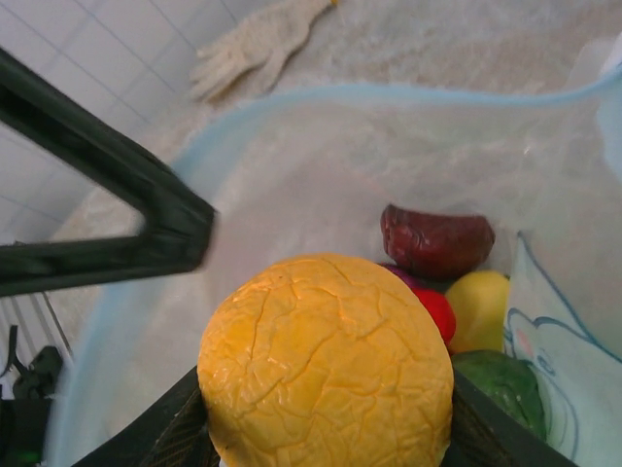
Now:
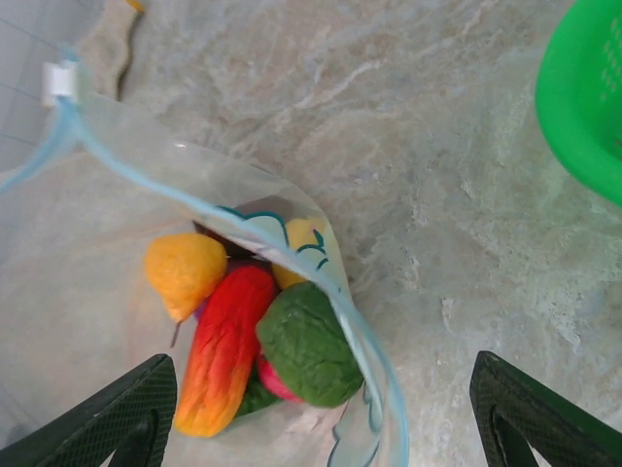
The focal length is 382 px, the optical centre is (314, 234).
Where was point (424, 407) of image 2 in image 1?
out of view
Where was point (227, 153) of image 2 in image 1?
[386, 163]
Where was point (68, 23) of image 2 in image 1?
out of view
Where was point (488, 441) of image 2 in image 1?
on the gripper
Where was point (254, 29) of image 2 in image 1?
[453, 58]
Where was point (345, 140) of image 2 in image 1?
[529, 197]
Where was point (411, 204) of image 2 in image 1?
[592, 288]
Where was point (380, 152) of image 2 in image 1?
[568, 222]
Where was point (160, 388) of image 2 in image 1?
on the gripper
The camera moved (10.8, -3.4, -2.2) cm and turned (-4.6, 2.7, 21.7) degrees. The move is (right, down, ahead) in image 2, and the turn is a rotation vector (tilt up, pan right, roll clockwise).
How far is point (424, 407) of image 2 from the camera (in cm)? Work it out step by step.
In image 1: out of view, so can't triangulate
Depth by eye ≈ 27.9 cm
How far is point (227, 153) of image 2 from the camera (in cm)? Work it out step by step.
In image 1: (386, 163)
Lens distortion: small
With the camera's turn undone = (386, 163) rotated by (4.6, -2.7, -21.7) degrees = (332, 113)
Disparity in x = 332 − 227 = 105 px
Pixels from centre = 332 − 314 = 18 px
Depth = (focal length × move right − pixels from centre × move ahead) / disparity = (382 × 10.8 − 18 × (-2.2)) / 105 = (4125.6 − (-39.6)) / 105 = 4165.2 / 105 = 39.7 cm
